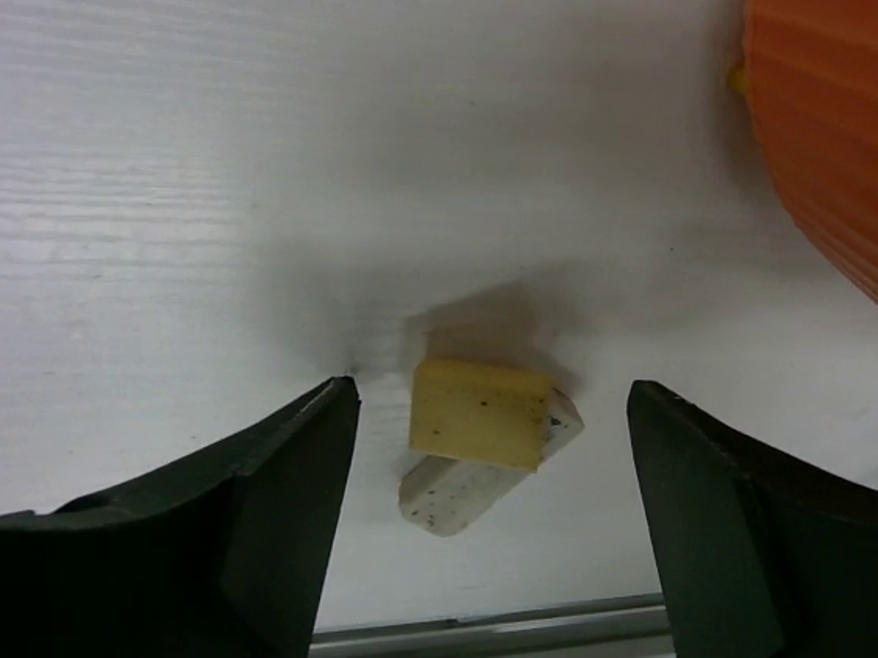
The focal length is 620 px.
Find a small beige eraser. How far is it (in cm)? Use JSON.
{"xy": [475, 411], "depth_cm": 14.4}
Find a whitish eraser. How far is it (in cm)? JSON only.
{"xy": [444, 493], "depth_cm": 16.6}
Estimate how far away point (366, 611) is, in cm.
20.6
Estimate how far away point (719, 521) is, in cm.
8.8
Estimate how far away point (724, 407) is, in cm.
18.4
